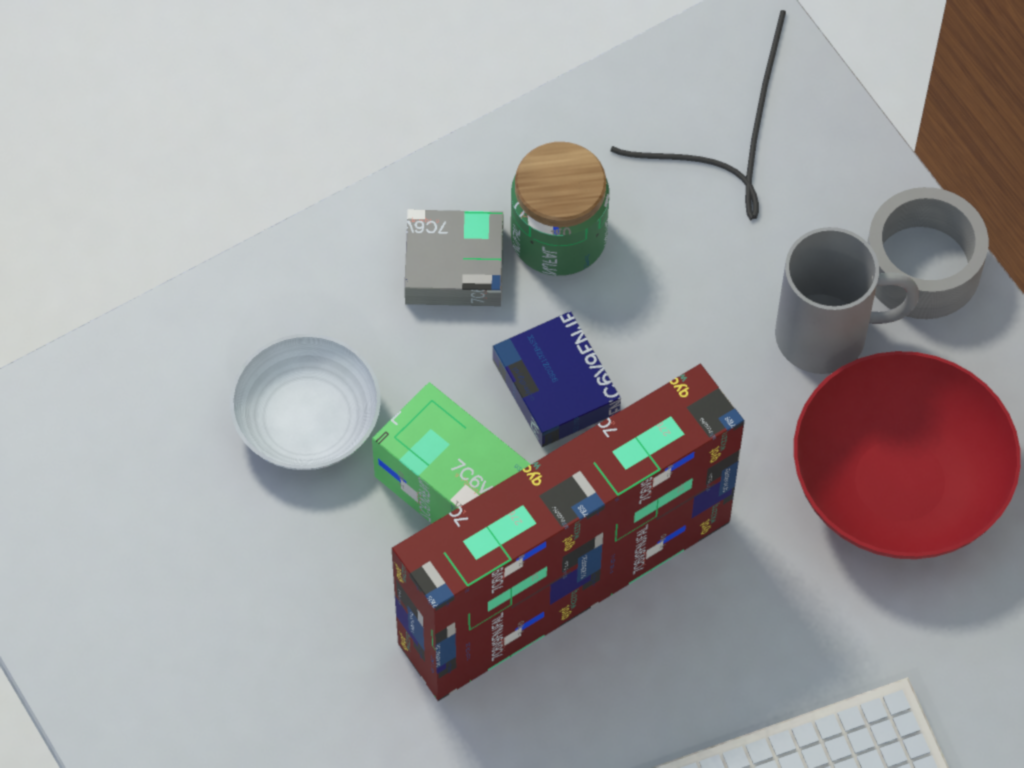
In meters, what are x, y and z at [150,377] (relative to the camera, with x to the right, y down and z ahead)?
(-0.292, -0.005, 2.795)

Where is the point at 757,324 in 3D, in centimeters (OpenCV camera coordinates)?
(20.0, -4.8, 281.9)

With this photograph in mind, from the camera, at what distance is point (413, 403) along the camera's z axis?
270.5 centimetres

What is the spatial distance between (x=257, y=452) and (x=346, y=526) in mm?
92

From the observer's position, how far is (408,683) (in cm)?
267.7

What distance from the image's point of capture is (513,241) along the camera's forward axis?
283.5 centimetres

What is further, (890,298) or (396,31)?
(396,31)

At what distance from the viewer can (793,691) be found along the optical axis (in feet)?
8.777

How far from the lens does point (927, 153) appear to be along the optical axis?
3.480m

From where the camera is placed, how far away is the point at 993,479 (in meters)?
2.730

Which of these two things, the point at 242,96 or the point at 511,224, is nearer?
the point at 511,224

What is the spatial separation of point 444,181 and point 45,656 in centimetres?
52.4

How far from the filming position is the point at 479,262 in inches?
110.66

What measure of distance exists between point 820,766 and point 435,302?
502 millimetres

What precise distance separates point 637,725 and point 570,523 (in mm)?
212

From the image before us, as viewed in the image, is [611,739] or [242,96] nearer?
[611,739]

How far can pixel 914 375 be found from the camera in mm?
2760
